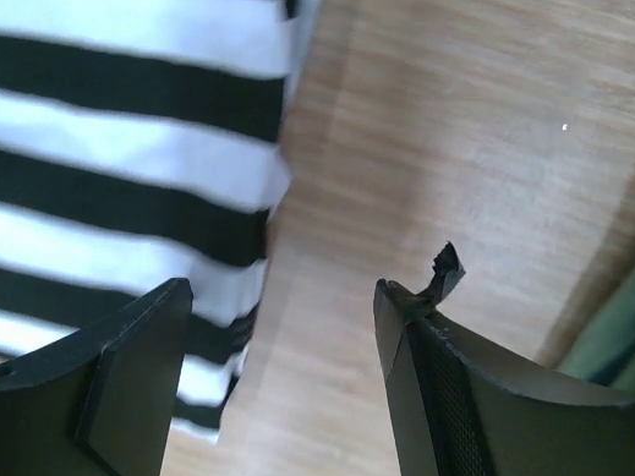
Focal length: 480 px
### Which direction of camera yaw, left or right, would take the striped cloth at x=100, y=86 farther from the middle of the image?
right

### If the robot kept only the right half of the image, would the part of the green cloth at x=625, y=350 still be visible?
yes

